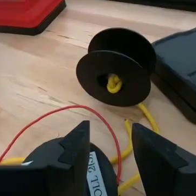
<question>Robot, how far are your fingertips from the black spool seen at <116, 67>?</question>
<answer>approx. 55 millimeters</answer>
